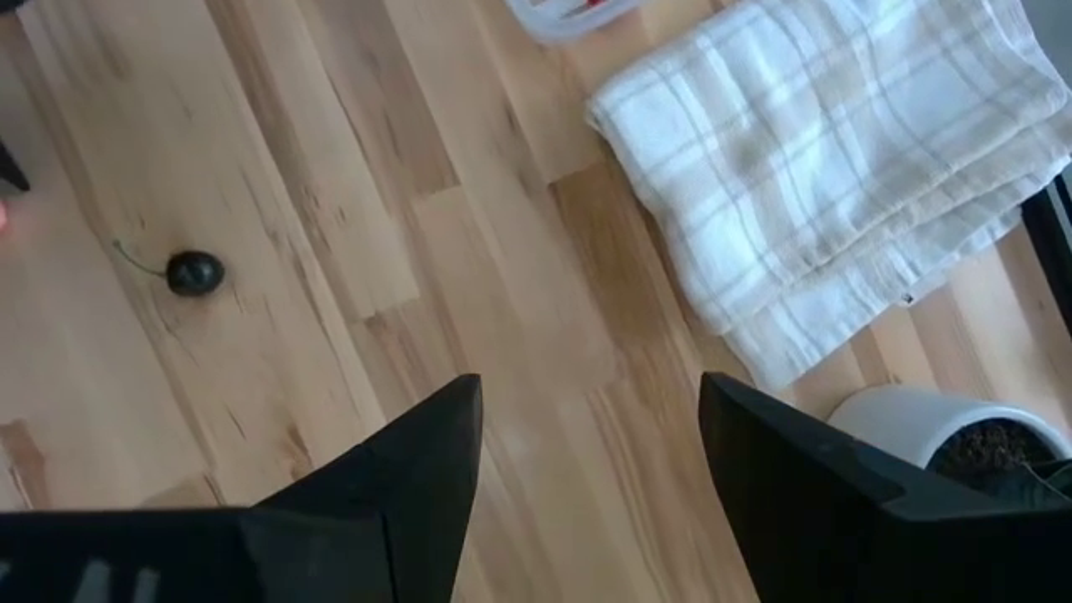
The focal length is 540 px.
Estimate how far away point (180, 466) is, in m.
0.28
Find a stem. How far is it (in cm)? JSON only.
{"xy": [118, 243], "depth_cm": 28.1}
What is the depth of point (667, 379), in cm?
31.7
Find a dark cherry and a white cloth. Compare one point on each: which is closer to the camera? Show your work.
Dark cherry: at (195, 273), depth: about 26.7 cm
White cloth: at (840, 133), depth: about 30.3 cm
Compare the depths: 26.7 < 30.3
Closer: dark cherry
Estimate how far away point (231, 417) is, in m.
0.29
